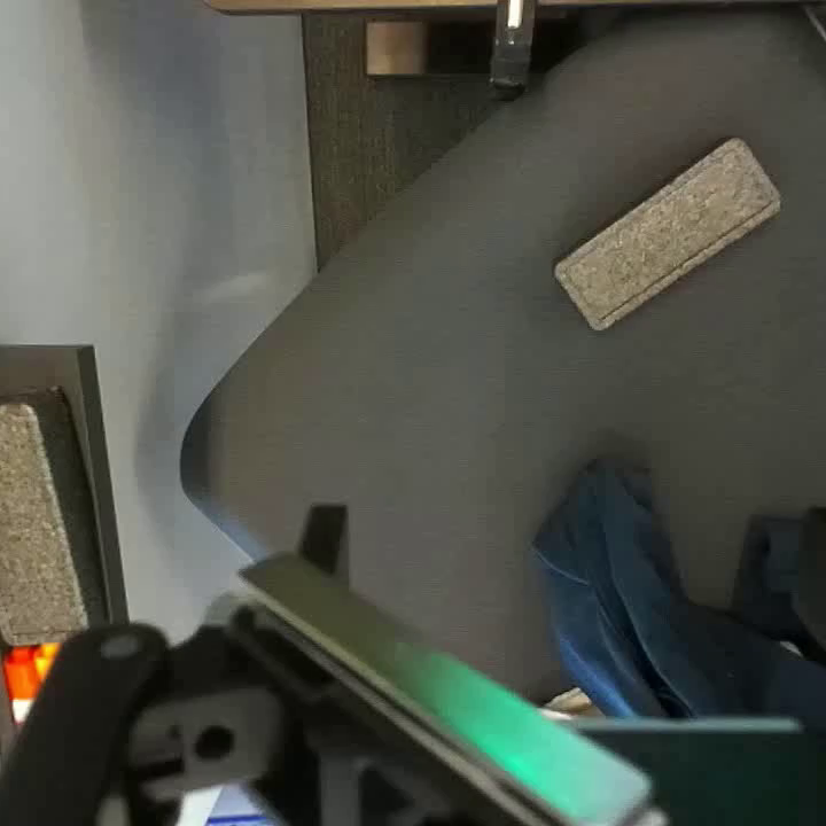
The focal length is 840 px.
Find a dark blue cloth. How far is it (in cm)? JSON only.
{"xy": [631, 597], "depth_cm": 54.7}
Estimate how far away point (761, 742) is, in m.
0.091
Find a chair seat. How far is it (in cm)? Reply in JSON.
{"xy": [413, 379], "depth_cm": 55.6}
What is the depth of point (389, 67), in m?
1.310
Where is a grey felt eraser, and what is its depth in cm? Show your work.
Position in the image: (668, 234)
Opposite edges: (643, 200), (692, 268)
Span in pixels = √((692 − 643)² + (268 − 200)²) = 84 px
Physical span ≈ 5.1 cm
Distance from the camera = focal length × physical span / span in pixels = 840 × 5.1 / 84 = 51.0 cm
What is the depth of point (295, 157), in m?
1.277
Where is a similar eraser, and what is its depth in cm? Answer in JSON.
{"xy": [13, 522], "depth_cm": 44.8}
